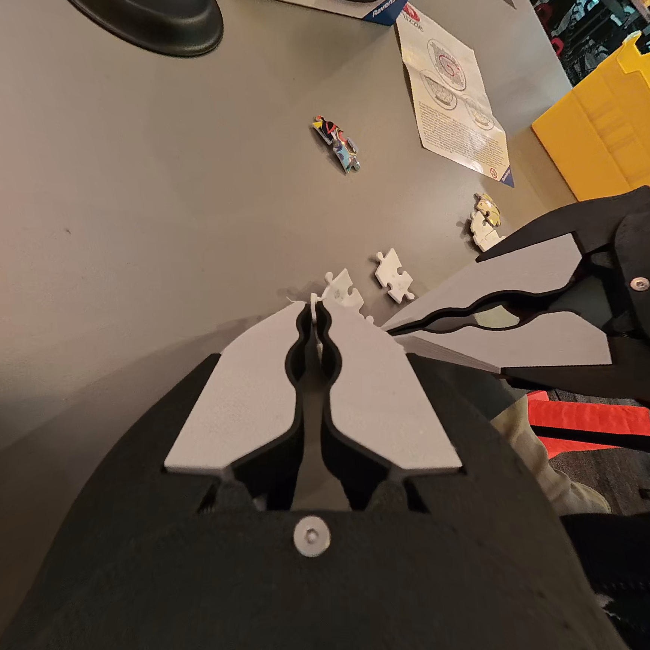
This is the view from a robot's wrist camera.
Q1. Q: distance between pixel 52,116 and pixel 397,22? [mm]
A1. Approximately 346 mm.

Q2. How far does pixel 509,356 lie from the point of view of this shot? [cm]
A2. Approximately 14.7 cm.

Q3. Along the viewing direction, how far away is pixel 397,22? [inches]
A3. Approximately 12.4 in.

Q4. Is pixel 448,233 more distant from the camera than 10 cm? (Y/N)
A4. Y.

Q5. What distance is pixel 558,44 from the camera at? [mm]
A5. Approximately 2433 mm.

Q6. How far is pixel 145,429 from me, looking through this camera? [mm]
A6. Approximately 69 mm.

